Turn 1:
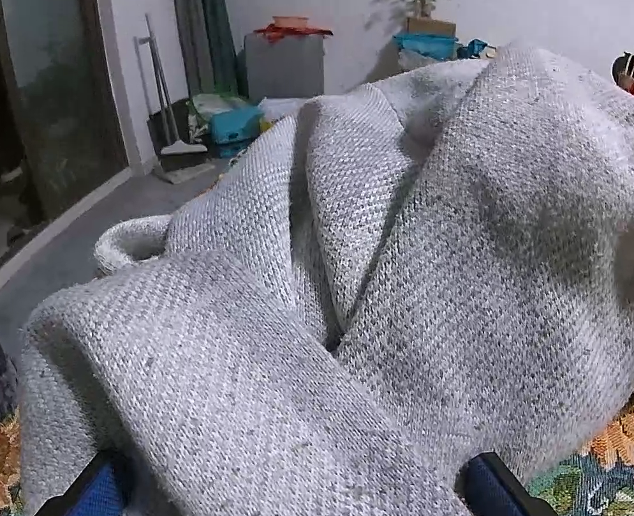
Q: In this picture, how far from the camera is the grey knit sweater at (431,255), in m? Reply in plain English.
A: The grey knit sweater at (431,255) sits 0.113 m from the camera.
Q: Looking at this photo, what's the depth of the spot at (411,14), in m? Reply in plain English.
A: In this image, the depth of the spot at (411,14) is roughly 2.101 m.
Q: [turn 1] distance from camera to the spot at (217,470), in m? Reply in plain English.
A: The estimated depth of the spot at (217,470) from the camera is 0.077 m.
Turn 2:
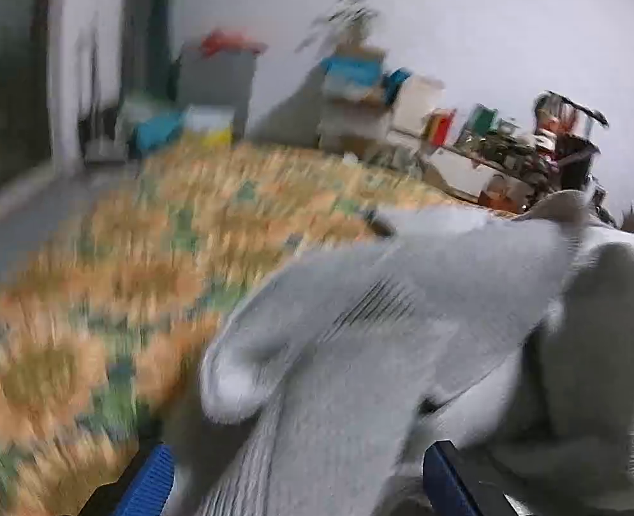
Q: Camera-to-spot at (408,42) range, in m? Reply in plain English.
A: In this image, the depth of the spot at (408,42) is roughly 2.217 m.
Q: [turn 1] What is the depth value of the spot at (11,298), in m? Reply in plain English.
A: The scene depth at the spot at (11,298) is 1.383 m.
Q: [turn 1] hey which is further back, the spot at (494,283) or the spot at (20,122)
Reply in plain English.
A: Ranking the spot at (494,283) and the spot at (20,122) by depth, the farther comes out as the spot at (20,122).
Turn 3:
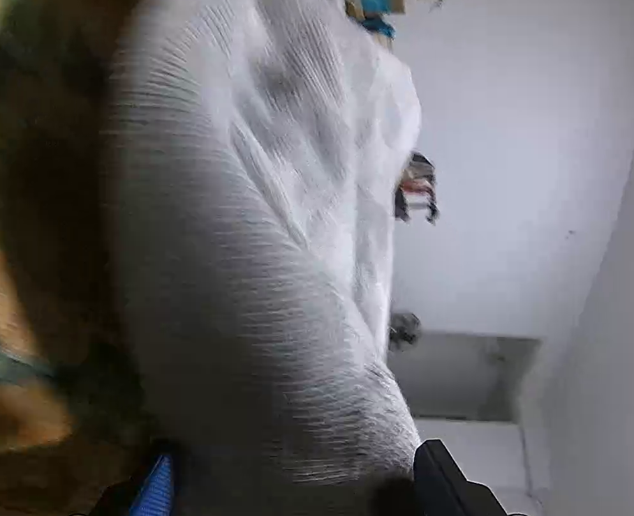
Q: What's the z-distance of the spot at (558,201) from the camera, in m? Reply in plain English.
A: The z-distance from the camera to the spot at (558,201) is 2.621 m.
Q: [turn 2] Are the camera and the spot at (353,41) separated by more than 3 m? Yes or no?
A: no
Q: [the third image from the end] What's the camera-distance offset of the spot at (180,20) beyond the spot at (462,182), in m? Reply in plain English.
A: Depth-wise, the spot at (180,20) exceeds the spot at (462,182) by 2.006 m.
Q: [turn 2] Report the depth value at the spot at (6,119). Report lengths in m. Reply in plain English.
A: The spot at (6,119) is at a depth of 1.563 m.
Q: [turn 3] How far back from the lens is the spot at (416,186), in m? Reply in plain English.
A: The spot at (416,186) has a depth from the camera of 2.335 m.
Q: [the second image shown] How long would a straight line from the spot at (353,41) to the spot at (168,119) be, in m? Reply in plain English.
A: Taking depth into account, the spot at (353,41) and the spot at (168,119) are 1.244 m apart.
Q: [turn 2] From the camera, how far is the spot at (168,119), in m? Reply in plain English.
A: The spot at (168,119) appears at a camera distance of 2.202 m.
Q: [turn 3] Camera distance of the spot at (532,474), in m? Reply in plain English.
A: The estimated depth of the spot at (532,474) from the camera is 3.288 m.
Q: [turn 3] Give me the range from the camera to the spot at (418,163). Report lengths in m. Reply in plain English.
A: The spot at (418,163) sits 2.344 m from the camera.
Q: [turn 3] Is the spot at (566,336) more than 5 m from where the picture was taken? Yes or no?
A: no
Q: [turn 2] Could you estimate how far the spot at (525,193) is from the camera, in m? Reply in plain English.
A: Seen from the camera, the spot at (525,193) lies at a depth of 2.068 m.
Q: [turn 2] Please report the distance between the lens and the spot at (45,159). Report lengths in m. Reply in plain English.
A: Seen from the camera, the spot at (45,159) lies at a depth of 1.964 m.
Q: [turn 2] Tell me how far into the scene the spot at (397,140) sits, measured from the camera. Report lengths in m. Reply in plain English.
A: The depth of the spot at (397,140) is 2.238 m.
